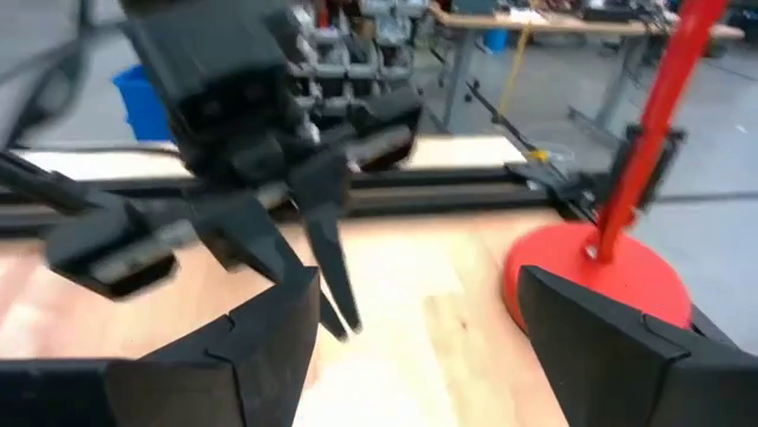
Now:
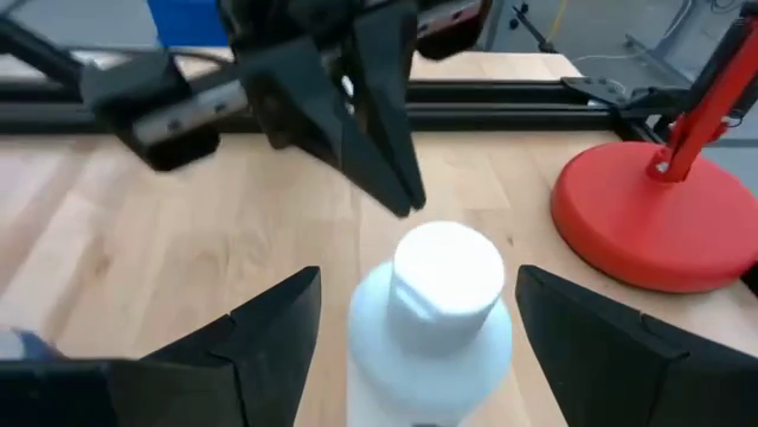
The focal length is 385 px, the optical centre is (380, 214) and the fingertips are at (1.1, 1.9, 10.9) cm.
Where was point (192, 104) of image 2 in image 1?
[150, 241]
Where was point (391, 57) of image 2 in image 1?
[325, 196]
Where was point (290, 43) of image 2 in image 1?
[235, 196]
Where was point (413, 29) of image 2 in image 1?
[344, 168]
